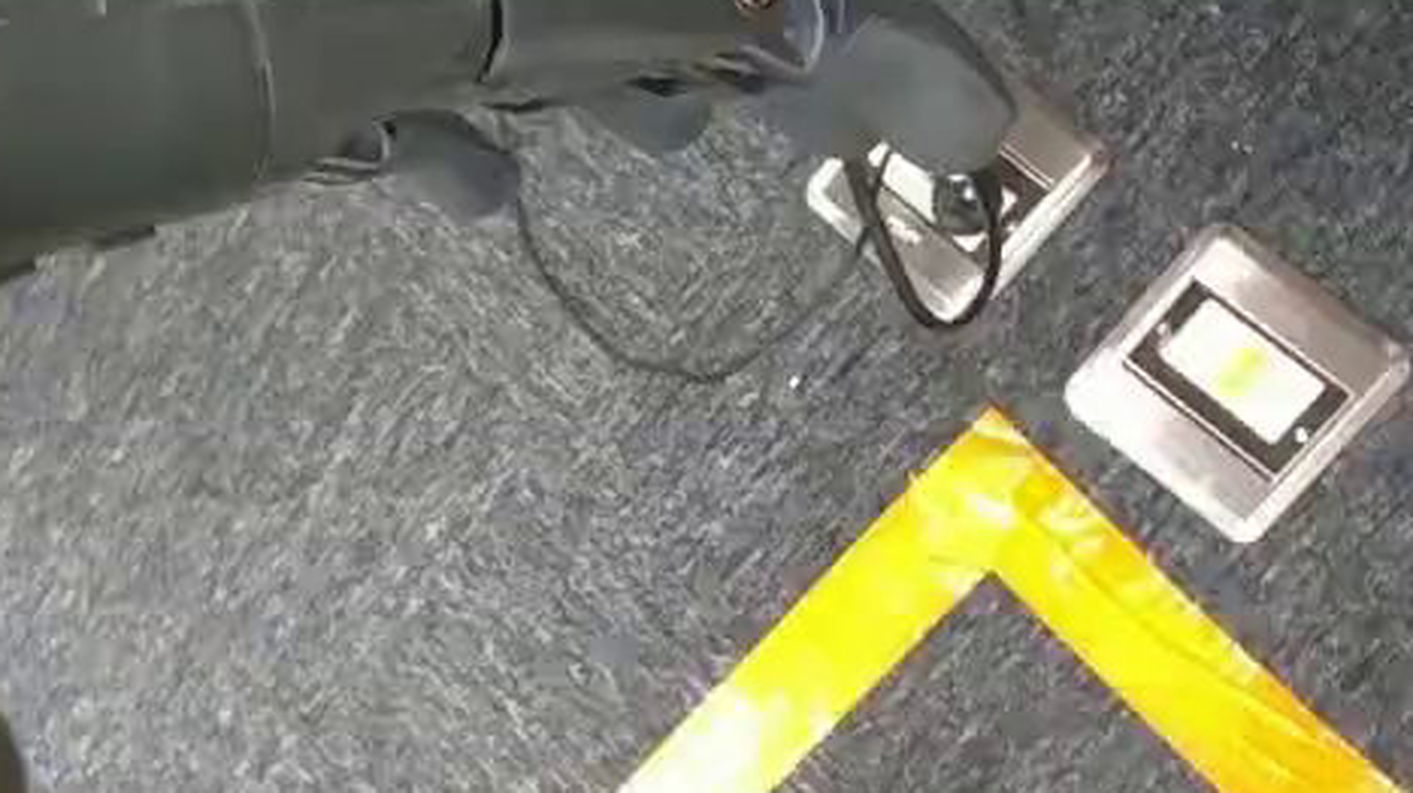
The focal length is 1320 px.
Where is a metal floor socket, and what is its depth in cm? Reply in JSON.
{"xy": [1235, 382], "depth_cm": 63.2}
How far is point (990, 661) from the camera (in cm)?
67.0
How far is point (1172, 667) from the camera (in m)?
0.64
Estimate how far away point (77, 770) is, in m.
0.85
